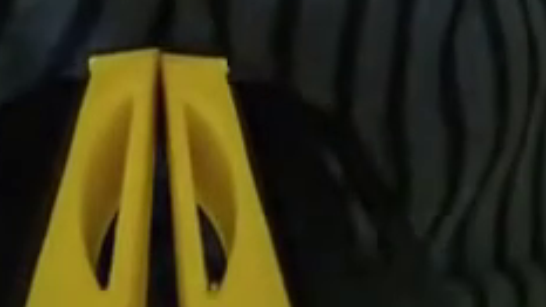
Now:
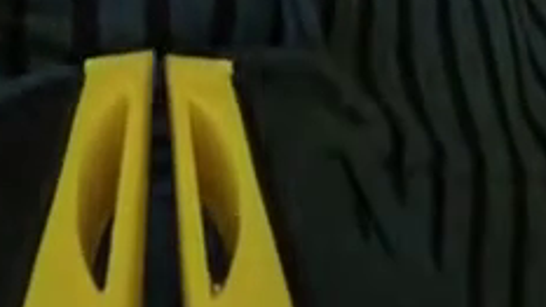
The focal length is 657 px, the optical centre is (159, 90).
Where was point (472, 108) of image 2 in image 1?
out of view
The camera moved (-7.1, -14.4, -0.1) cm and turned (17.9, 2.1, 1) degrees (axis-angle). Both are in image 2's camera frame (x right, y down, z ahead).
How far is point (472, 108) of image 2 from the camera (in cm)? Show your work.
Match in image 1: out of view, so can't triangulate
Estimated depth ≈ 28.2 cm
